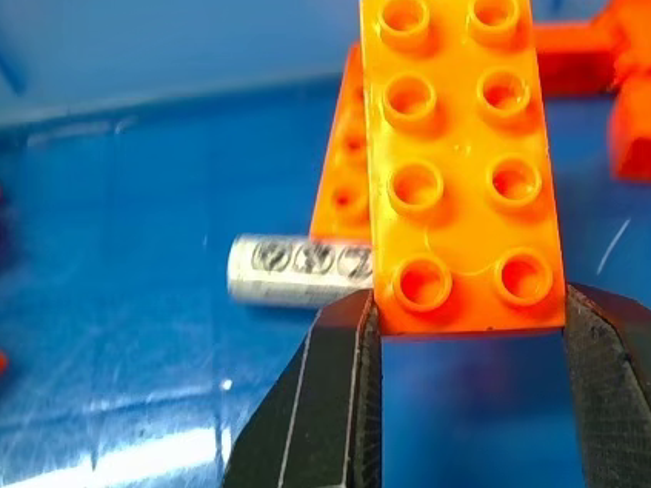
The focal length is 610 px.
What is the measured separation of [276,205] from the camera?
0.162 m

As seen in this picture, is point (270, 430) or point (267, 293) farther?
point (267, 293)

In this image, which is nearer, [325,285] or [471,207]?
[471,207]

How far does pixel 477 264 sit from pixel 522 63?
3.6cm

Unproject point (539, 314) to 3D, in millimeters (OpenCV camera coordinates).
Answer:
(32, 11, 88)

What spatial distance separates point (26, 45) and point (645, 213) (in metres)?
0.169

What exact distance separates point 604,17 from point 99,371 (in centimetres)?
16.4

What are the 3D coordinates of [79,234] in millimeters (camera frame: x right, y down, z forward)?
(-64, -2, 165)

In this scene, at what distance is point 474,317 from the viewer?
0.089 m

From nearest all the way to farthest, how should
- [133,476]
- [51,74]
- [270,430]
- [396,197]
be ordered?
[270,430] → [396,197] → [133,476] → [51,74]

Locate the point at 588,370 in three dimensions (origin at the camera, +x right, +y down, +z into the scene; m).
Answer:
(0.035, 0.017, 0.078)

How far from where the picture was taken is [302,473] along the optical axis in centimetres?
6.1

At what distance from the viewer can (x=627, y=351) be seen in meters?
0.069

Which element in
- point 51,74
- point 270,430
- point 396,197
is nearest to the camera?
point 270,430

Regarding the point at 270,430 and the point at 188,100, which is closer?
the point at 270,430

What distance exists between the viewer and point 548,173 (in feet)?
0.308

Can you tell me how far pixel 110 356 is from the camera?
144mm

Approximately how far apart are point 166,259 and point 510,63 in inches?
3.82

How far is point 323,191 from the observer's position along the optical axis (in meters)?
0.144

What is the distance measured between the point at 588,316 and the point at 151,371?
9.9 centimetres

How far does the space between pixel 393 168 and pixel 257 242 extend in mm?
51

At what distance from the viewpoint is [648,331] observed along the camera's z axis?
0.233 ft

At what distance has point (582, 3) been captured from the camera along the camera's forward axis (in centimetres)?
17.4
